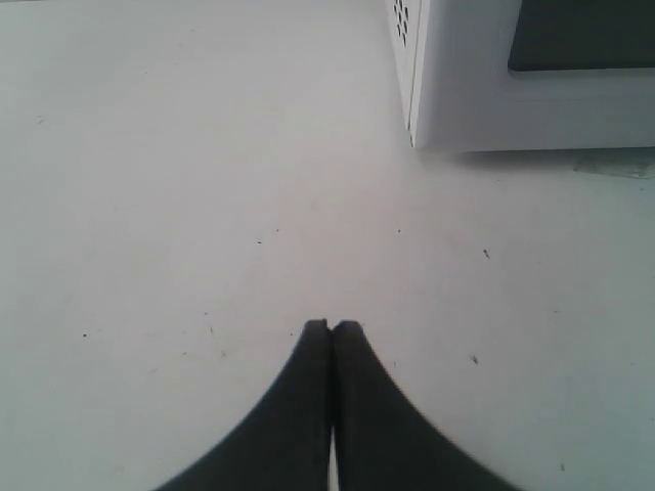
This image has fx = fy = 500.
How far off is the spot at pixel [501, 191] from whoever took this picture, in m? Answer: Estimated at 0.350m.
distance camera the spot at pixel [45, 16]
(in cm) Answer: That's 63.7cm.
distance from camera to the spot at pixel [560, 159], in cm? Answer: Roughly 37.7cm.
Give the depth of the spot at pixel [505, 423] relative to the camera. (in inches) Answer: The depth is 8.9in.
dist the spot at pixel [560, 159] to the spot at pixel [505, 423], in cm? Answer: Somewhere around 22.5cm.
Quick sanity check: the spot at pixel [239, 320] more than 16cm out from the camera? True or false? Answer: true
